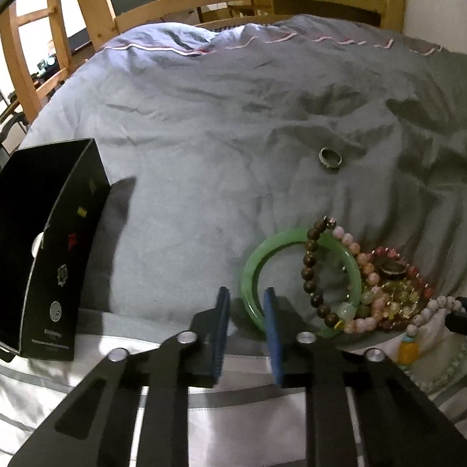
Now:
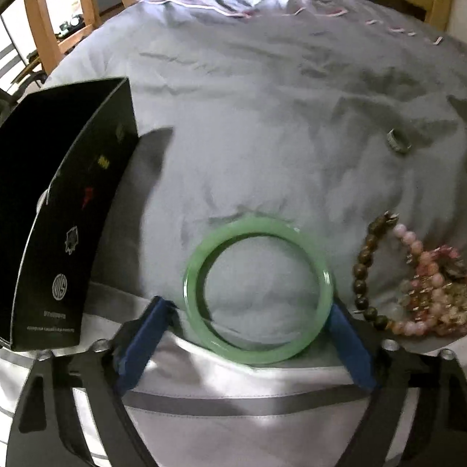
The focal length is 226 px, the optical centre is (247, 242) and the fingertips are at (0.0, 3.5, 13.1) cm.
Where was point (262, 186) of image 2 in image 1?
[205, 219]
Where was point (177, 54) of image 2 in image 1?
[137, 104]
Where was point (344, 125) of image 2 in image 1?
[276, 154]
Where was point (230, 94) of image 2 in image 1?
[179, 142]
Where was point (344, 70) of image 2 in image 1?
[283, 98]
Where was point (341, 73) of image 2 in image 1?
[280, 102]
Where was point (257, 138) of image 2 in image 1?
[201, 178]
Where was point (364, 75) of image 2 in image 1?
[302, 99]
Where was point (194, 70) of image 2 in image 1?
[151, 120]
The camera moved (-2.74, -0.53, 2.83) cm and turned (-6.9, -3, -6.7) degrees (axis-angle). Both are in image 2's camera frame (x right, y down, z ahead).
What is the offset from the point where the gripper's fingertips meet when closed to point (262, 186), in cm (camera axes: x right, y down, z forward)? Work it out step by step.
Same point in image 1: (205, 219)
Lens distortion: small
Corrected for the turn = (205, 219) rotated by (6.9, 3, 6.7) degrees = (221, 187)
Parallax in x = 221 − 262 = -41 px
Pixels from centre = 221 − 247 = -26 px
Depth = (focal length × move right − pixels from centre × move ahead) ÷ parallax = (226 × (-2.74) − (-26) × 2.83) ÷ (-41) = (-619.24 − (-73.58)) ÷ (-41) = -545.66 ÷ (-41) = 13.3 cm
Right of the camera = (x − centre x) × depth ÷ focal length = (262 − 247) × 13.3 ÷ 226 = 0.9 cm
Down from the camera = (y − centre y) × depth ÷ focal length = (186 − 242) × 13.3 ÷ 226 = -3.3 cm
Offset = (right, down, depth) − fingertips = (0.9, -3.3, 13.3) − (0.0, 3.5, 13.1) = (0.9, -6.8, 0.2) cm
Between the fingers? no
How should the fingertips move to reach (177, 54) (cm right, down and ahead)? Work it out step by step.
Same point in image 1: (137, 104)
Lens distortion: too large to triangulate
Estimated depth ≈ 17.9 cm
Right of the camera ≈ -8.0 cm
Down from the camera ≈ -21.3 cm
Offset = (right, down, depth) − fingertips = (-8.0, -21.3, 17.9) − (0.0, 3.5, 13.1) = (-8.0, -24.8, 4.8) cm
Between the fingers? no
